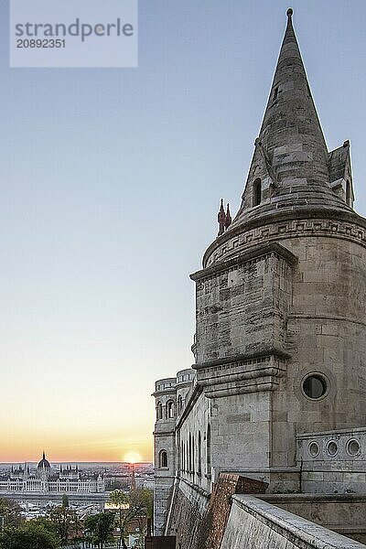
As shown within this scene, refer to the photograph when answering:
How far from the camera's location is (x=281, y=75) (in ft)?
60.6

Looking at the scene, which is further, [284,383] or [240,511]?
[284,383]

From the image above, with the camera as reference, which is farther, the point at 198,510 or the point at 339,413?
the point at 198,510

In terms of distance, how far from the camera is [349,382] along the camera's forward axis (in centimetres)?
1421

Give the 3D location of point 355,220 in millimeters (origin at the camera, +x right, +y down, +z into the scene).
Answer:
(4081, -1266, 14977)

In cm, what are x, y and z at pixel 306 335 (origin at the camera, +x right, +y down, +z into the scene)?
(276, 136, 1420)

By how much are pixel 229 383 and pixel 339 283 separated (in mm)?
3428

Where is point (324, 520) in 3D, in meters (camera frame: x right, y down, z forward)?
(2.22, 3.87, 9.96)

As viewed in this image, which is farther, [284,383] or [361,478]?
[284,383]

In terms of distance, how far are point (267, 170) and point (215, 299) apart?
380 cm

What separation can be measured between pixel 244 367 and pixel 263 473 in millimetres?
2290

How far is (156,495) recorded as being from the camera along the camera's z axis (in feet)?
148

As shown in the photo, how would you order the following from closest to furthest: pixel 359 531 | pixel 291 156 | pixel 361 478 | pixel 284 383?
pixel 359 531
pixel 361 478
pixel 284 383
pixel 291 156

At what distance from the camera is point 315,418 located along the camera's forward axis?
13.7 meters

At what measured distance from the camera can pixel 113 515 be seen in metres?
71.2

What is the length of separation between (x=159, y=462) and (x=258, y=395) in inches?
1307

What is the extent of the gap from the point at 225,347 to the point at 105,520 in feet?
195

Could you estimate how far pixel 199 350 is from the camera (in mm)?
15766

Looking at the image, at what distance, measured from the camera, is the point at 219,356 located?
15.0 meters

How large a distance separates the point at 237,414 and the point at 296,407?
1.35 metres

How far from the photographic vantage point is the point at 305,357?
14.1 meters

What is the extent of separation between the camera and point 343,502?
9992mm

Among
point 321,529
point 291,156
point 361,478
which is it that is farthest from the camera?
point 291,156
